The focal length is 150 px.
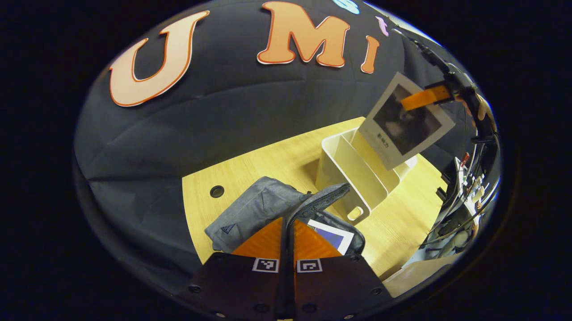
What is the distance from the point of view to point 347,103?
67.0 cm

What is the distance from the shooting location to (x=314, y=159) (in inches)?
23.21

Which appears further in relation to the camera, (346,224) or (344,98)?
(344,98)

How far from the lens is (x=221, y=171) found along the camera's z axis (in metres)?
0.536

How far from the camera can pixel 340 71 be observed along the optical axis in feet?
1.498

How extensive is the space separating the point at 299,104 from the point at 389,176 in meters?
0.445

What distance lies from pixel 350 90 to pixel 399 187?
582 mm

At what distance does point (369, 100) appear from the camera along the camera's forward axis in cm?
75.5

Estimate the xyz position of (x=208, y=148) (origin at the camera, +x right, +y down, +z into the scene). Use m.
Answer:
(-0.282, -0.056, 0.468)

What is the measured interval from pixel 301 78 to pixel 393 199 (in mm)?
629

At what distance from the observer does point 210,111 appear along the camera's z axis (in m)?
0.358

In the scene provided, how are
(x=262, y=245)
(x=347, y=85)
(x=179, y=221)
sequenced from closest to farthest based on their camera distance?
(x=262, y=245), (x=179, y=221), (x=347, y=85)

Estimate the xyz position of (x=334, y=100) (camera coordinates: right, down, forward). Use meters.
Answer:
(0.236, -0.338, 0.601)

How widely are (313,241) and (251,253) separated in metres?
0.048

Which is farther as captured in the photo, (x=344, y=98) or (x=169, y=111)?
(x=344, y=98)

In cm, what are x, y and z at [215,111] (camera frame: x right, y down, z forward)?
(-20.9, -17.2, 36.6)

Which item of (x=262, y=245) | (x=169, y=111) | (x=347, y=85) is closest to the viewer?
(x=262, y=245)

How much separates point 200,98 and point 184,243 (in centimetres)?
56.1

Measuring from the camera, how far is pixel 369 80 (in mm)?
591

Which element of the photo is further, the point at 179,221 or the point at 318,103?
the point at 318,103

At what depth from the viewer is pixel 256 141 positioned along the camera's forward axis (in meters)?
0.580

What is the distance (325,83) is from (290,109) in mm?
198

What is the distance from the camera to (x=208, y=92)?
30.2 cm
